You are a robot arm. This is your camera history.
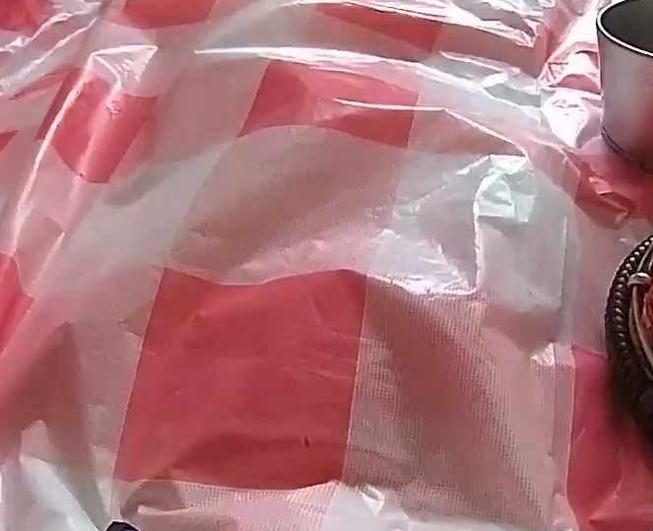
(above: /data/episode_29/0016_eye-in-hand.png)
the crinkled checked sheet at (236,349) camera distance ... 6 inches.
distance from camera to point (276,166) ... 7 inches.
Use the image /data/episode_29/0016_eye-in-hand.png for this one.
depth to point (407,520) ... 4 inches.
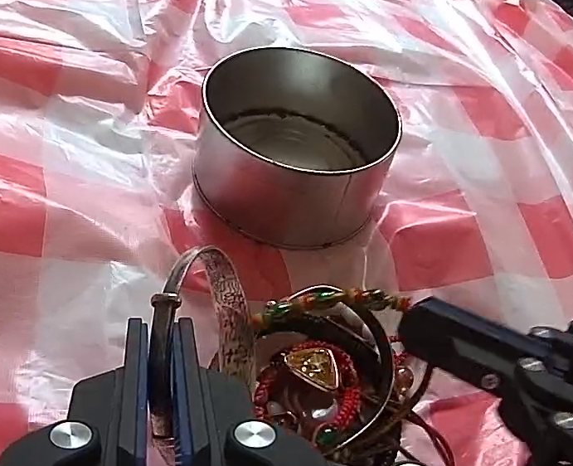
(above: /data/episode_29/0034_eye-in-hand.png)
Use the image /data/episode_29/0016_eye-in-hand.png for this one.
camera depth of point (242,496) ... 5 inches.
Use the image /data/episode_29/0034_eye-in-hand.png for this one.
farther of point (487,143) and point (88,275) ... Point (487,143).
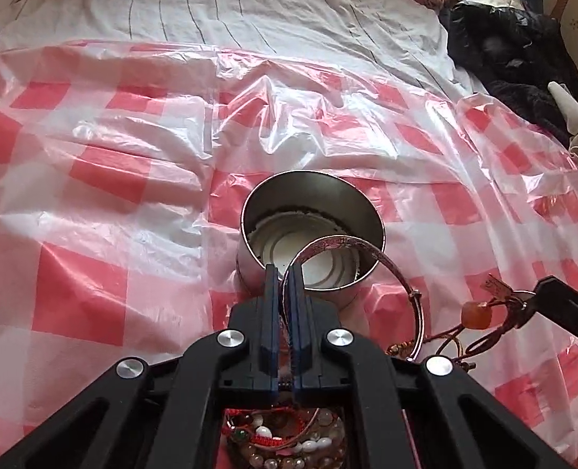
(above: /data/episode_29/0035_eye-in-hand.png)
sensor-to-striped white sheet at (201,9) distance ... 18 inches.
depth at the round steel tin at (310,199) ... 10 inches.
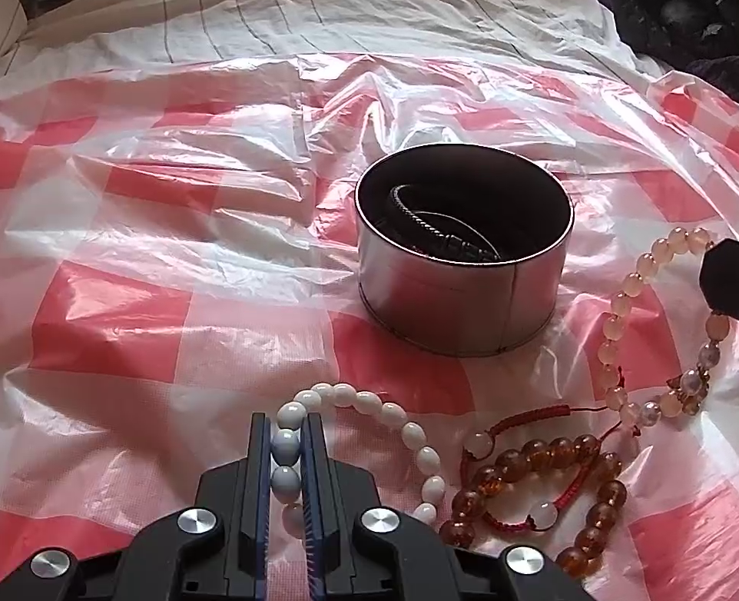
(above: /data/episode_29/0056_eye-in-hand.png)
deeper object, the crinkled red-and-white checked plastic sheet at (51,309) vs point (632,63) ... Point (632,63).
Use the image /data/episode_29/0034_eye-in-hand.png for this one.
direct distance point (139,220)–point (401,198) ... 6 inches.
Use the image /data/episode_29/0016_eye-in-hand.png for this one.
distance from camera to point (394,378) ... 5 inches.
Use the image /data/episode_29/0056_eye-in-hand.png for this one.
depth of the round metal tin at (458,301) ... 7 inches.
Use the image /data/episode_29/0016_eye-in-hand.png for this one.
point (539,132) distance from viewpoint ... 8 inches.
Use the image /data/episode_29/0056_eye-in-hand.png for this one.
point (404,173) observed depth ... 9 inches.
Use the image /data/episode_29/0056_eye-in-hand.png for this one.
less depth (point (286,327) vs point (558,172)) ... Point (286,327).
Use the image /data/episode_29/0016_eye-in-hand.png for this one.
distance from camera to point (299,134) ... 8 inches.
